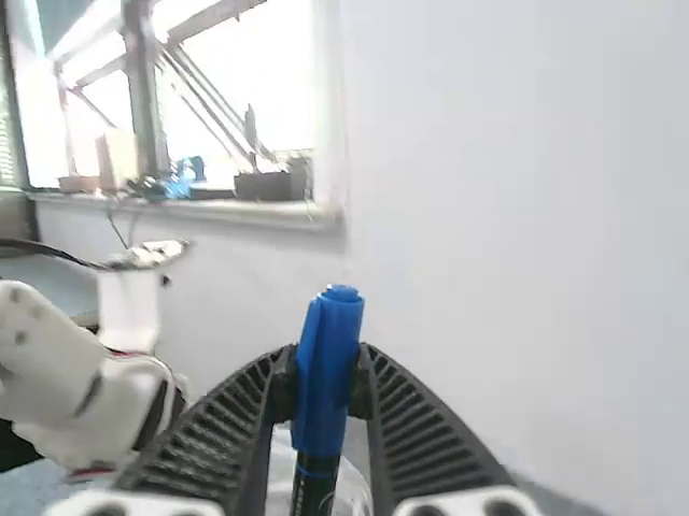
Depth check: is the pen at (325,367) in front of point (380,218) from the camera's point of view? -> yes
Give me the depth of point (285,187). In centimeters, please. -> 75.0 cm
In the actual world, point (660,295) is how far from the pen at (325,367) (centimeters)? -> 40.9 cm
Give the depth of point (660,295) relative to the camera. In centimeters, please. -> 42.4 cm
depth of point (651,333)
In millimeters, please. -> 433 mm
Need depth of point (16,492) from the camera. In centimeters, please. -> 51.1 cm
